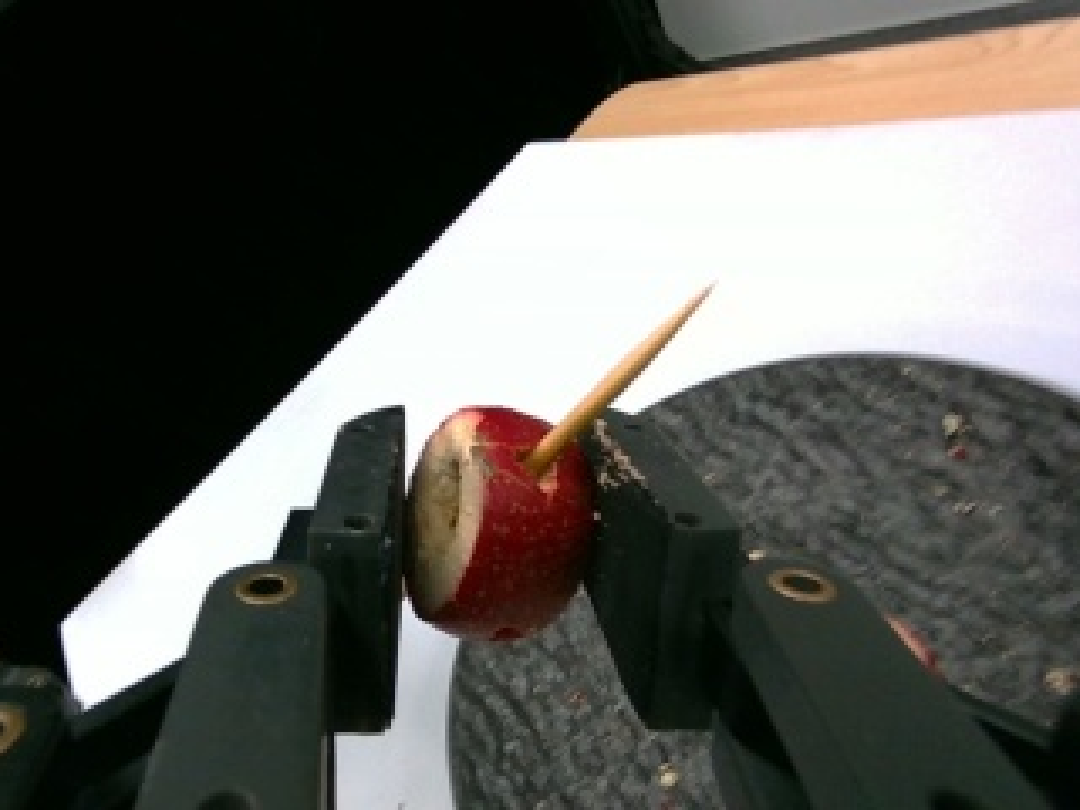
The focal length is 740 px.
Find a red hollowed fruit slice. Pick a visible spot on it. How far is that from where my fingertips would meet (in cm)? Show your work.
Where the fingertips would meet: pixel (495, 447), depth ≈ 11.2 cm
Red hollowed fruit slice: pixel (501, 518), depth ≈ 8.3 cm
Forward = object depth - fingertip depth = 8.3 - 11.2 = -2.9 cm
Right of the fingertips ≈ -0.2 cm
Down from the fingertips ≈ 0.6 cm
Distance = sqrt(forward^2 + right^2 + down^2) = sqrt((-2.9)^2 + (-0.2)^2 + 0.6^2) = 3.0 cm
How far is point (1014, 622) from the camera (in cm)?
17.7
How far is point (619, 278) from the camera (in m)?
0.388
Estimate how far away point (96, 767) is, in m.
0.060
